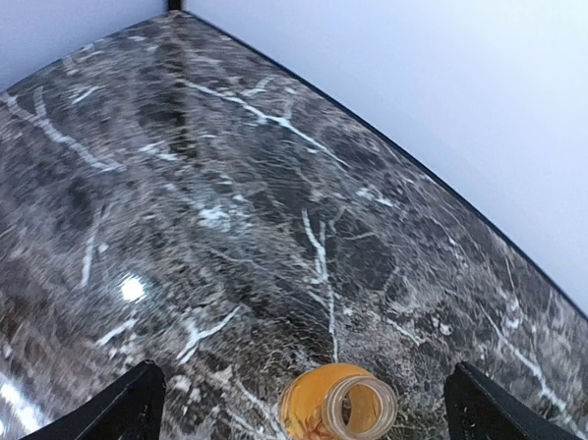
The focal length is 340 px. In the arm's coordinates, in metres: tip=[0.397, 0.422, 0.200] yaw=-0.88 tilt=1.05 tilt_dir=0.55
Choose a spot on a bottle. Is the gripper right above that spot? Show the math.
Bottle: at (335, 408)
Going straight down, the gripper lands at: (252, 401)
Error right in the image ≈ 0.037 m
Error up in the image ≈ -0.006 m
Image right, in the arm's axes = (cos(yaw), sin(yaw)) = (cos(-0.88), sin(-0.88)) = (0.637, -0.771)
Image up, in the arm's axes = (-sin(yaw), cos(yaw)) = (0.771, 0.637)
Move = error right * image right + error up * image up = 0.037 * (0.637, -0.771) + (-0.006) * (0.771, 0.637) = (0.019, -0.032) m
Target = tip + move = (0.397, 0.422) + (0.019, -0.032) = (0.416, 0.390) m
Length of the move = sqrt(0.019^2 + (-0.032)^2) = 0.037 m
Lined up (within 0.02 m)? 0.037 >= 0.02, so no
